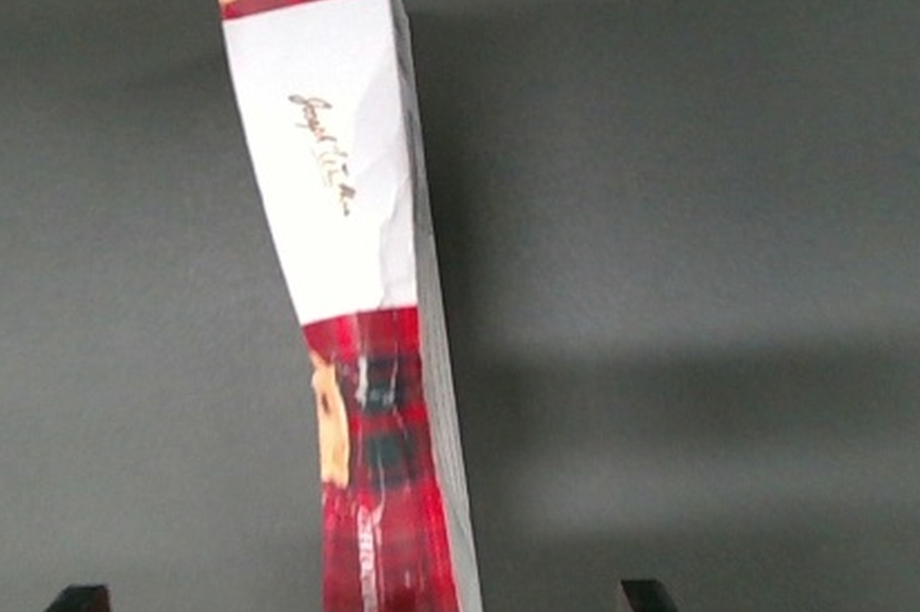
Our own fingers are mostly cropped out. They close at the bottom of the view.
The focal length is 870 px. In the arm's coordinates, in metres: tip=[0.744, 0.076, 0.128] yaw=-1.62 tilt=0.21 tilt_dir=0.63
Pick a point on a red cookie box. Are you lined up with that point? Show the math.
Red cookie box: at (362, 432)
Going straight down, the gripper lands at: (386, 540)
Offset right in the picture ≈ -0.005 m
Offset up in the picture ≈ 0.024 m
Picture right, in the arm's axes = (cos(yaw), sin(yaw)) = (cos(-1.62), sin(-1.62)) = (-0.049, -0.999)
Picture up, in the arm's axes = (-sin(yaw), cos(yaw)) = (0.999, -0.049)
Move = offset right · picture right + offset up · picture up = -0.005 · (-0.049, -0.999) + 0.024 · (0.999, -0.049) = (0.024, 0.004) m
Goal = tip + move = (0.744, 0.076) + (0.024, 0.004) = (0.768, 0.080) m
Length of the move = √(0.024² + 0.004²) = 0.024 m
Lined up (within 0.02 m)? 0.024 ≥ 0.02, so no
